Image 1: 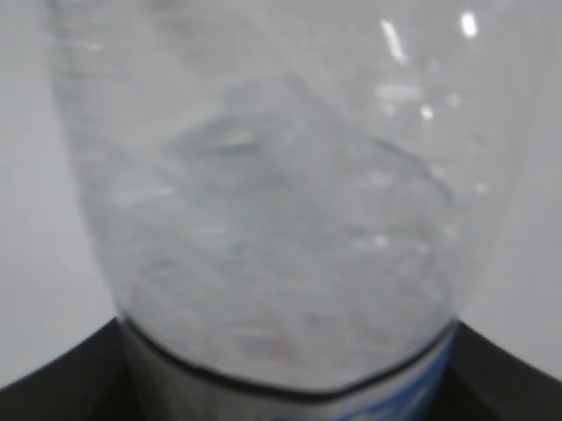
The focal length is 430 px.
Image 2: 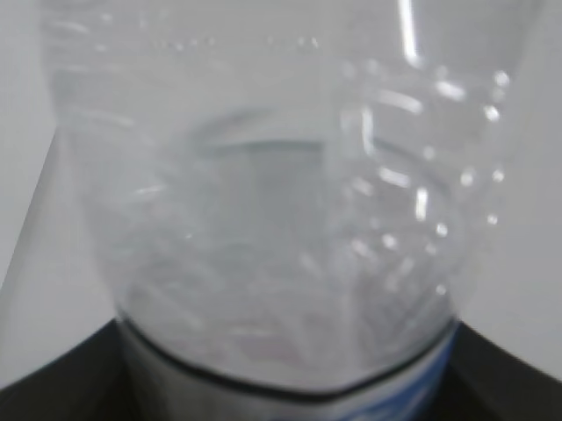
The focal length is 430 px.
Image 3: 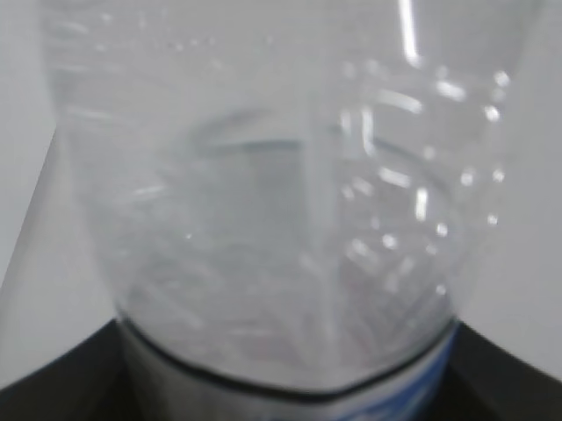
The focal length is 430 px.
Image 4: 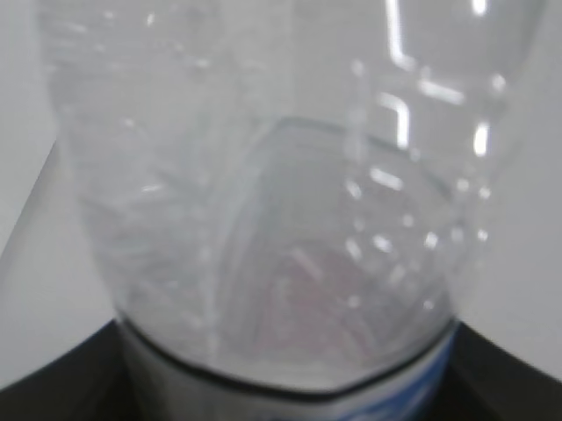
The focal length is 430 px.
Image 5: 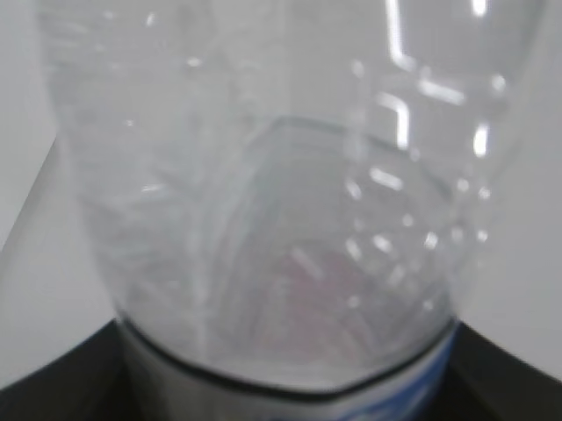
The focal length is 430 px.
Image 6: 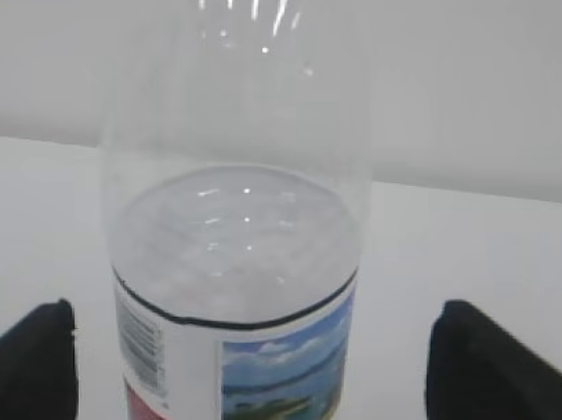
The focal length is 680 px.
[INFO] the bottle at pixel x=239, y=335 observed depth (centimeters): 14.7
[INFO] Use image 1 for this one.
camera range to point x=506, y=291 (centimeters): 33.0
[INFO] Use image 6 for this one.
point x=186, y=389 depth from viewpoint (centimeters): 15.9
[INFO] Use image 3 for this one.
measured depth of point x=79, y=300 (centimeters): 41.6
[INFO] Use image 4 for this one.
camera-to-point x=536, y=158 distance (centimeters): 21.5
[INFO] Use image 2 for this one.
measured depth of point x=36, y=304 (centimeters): 41.9
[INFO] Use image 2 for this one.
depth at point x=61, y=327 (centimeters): 40.6
